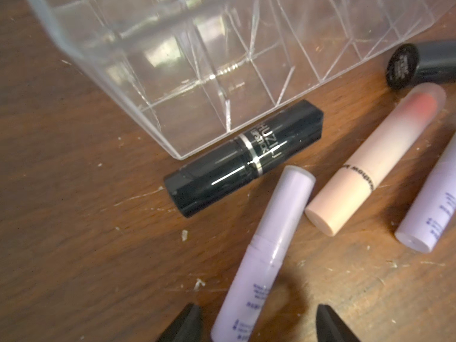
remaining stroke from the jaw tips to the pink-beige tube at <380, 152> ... 3.7 cm
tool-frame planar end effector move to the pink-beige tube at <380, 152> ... Right by 6.3 cm; up by 6.0 cm
